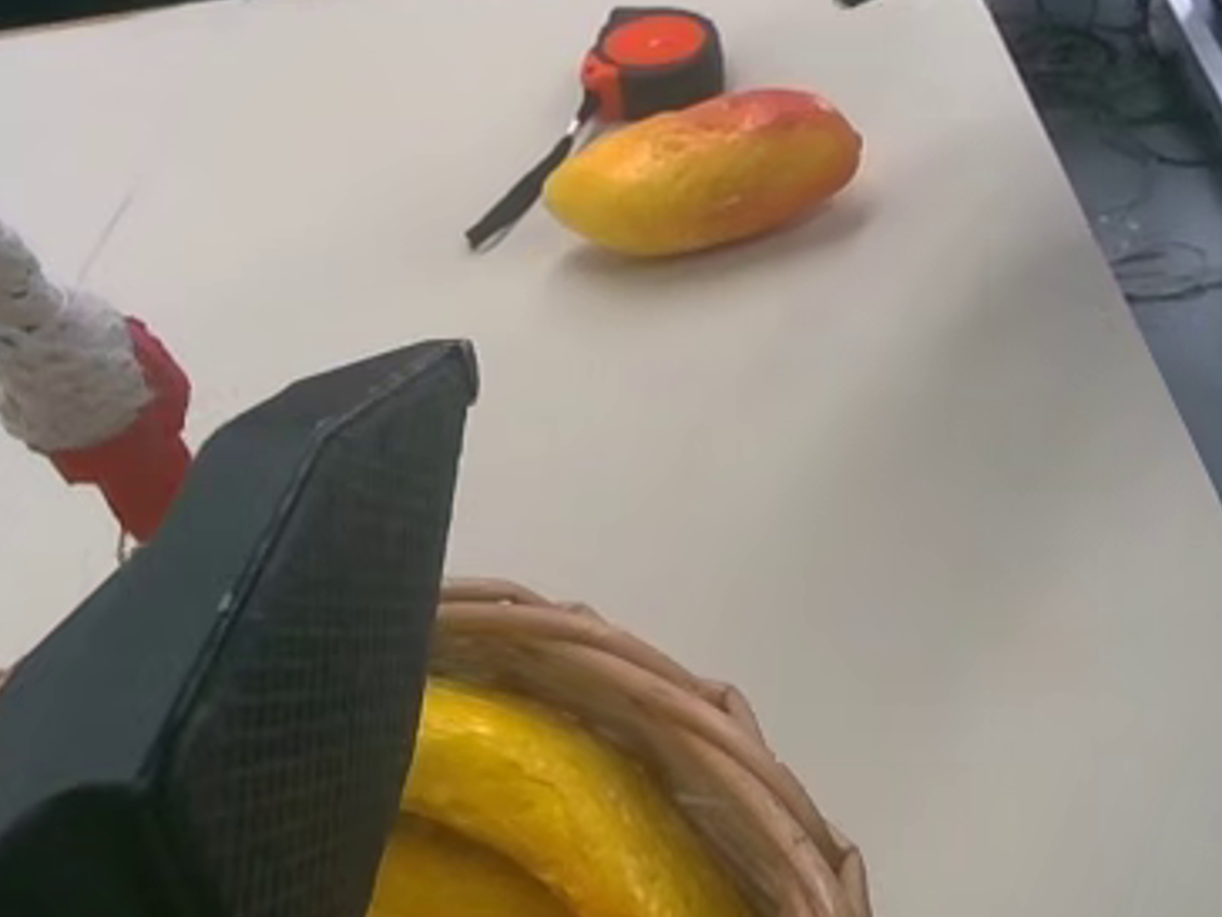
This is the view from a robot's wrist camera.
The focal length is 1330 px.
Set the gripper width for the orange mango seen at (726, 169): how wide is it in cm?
about 5.1 centimetres
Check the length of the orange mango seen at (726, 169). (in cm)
about 11.3 centimetres
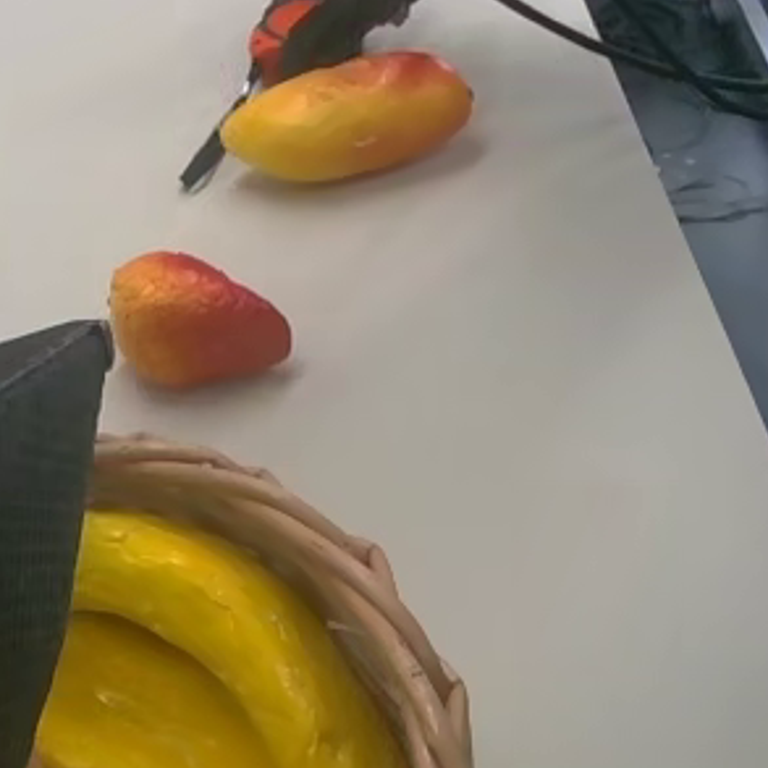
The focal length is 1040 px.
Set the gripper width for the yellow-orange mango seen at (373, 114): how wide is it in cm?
about 5.0 centimetres
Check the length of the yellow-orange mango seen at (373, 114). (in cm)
about 11.2 centimetres
